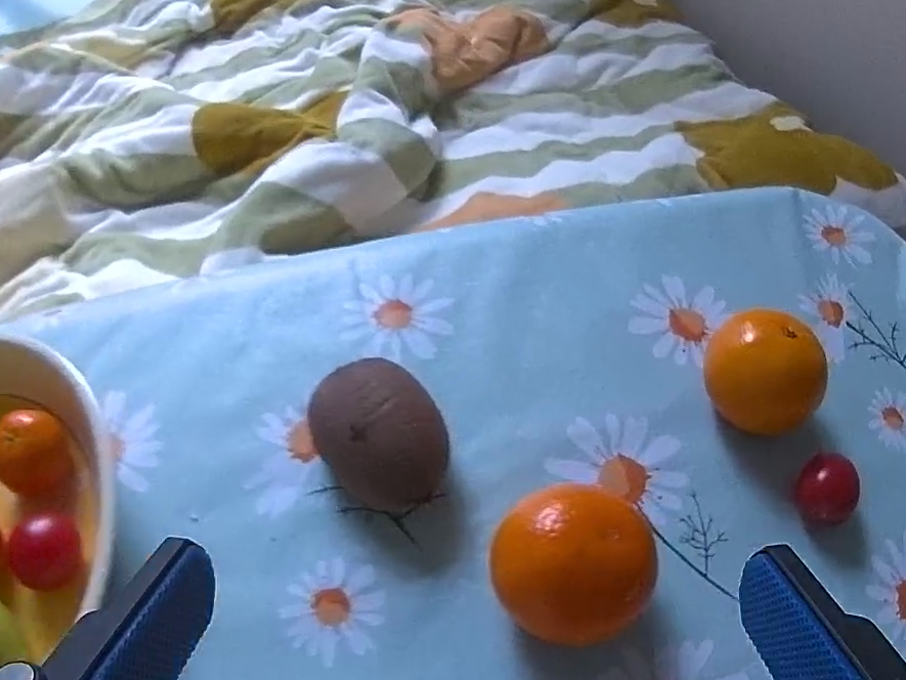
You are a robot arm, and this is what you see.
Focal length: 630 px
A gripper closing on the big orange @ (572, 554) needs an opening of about 0.056m.
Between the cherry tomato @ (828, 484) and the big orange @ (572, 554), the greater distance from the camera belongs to the cherry tomato.
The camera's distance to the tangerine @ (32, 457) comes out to 0.205m.
